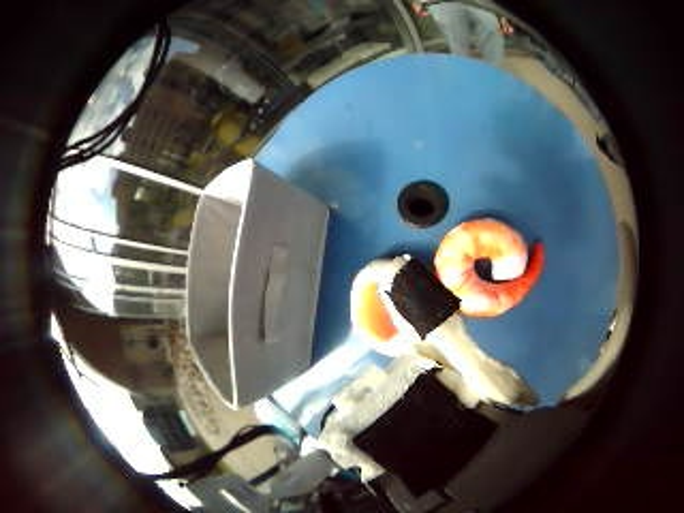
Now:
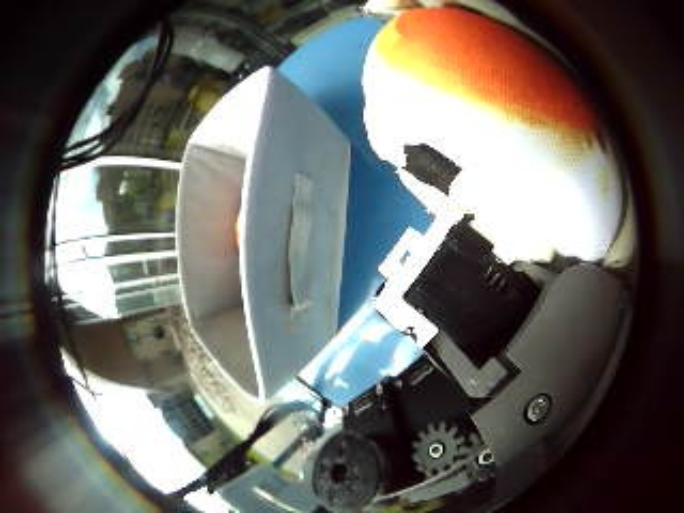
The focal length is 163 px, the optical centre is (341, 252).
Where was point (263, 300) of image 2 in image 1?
[243, 334]
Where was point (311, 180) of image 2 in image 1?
[286, 248]
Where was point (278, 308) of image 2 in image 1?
[254, 341]
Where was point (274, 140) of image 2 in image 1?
[256, 224]
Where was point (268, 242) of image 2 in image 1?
[249, 296]
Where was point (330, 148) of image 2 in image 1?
[307, 217]
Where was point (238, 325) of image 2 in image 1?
[225, 352]
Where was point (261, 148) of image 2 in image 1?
[245, 233]
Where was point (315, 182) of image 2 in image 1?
[290, 249]
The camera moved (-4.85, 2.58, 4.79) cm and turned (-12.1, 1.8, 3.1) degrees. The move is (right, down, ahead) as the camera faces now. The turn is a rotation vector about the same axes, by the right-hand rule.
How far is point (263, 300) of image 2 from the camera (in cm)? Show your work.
Match in image 1: (243, 334)
Lens distortion: too large to triangulate
Depth by eye: about 11.3 cm
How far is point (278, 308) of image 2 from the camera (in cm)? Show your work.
Match in image 1: (254, 341)
Lens distortion: too large to triangulate
Depth by eye: about 13.0 cm
